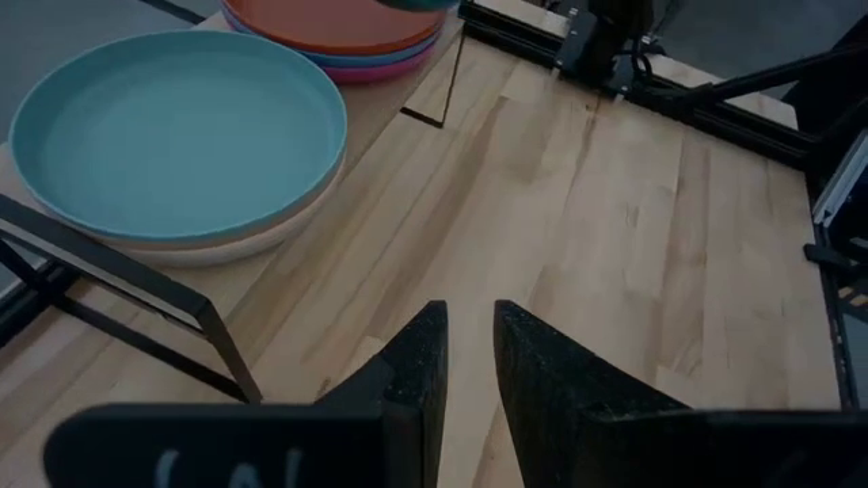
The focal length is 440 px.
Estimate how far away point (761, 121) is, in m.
0.697
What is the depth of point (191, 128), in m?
0.289
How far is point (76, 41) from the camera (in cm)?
180.7
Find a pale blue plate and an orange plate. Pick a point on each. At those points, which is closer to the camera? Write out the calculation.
Pale blue plate: pixel (179, 133), depth: about 28.4 cm
Orange plate: pixel (357, 27), depth: about 37.2 cm
Compare the depths: 28.4 < 37.2
Answer: pale blue plate
